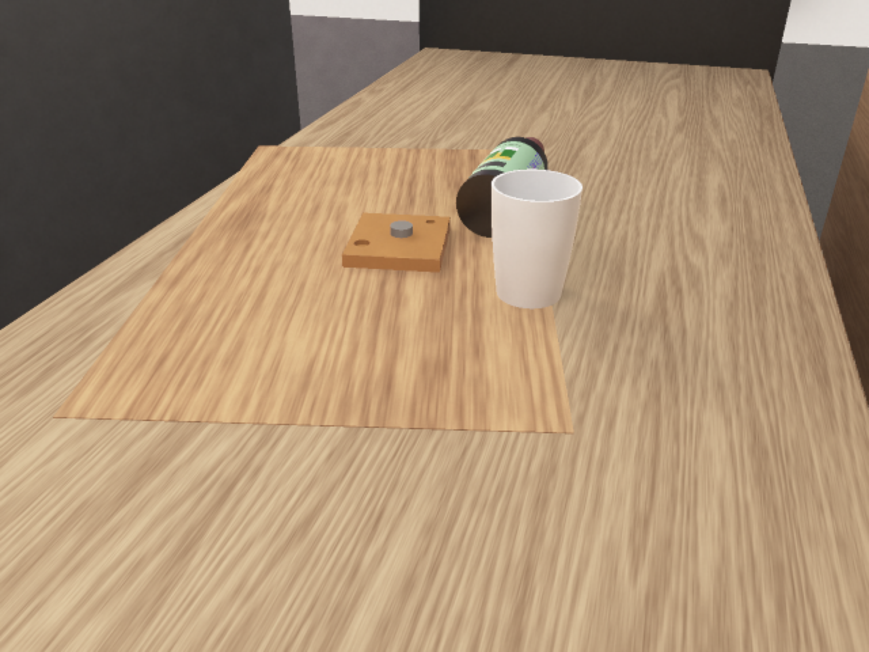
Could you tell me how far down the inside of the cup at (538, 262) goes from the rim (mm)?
88 mm
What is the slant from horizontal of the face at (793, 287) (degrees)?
0°
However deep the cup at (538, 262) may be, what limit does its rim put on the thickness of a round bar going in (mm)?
62 mm
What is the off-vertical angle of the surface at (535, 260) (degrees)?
5°
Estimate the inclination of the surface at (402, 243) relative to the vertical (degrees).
89°
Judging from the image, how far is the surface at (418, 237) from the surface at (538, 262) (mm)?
144 mm
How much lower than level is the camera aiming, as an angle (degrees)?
31°
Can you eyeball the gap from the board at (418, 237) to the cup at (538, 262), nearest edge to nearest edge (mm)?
51 mm
